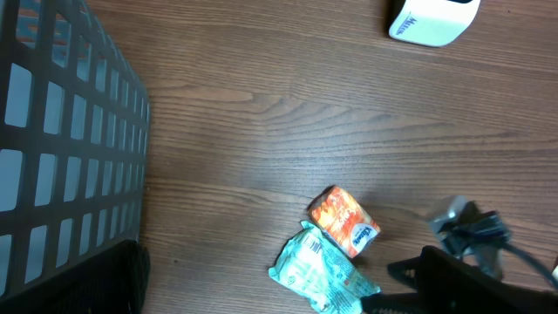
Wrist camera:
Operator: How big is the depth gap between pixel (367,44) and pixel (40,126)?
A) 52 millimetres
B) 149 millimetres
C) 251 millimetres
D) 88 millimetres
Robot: C)
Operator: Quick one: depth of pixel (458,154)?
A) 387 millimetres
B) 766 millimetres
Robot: A)
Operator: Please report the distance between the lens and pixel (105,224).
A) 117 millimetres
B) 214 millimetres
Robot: B)
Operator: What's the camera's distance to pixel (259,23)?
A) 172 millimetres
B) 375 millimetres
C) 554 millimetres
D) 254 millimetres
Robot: B)
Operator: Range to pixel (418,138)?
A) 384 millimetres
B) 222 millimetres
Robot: A)
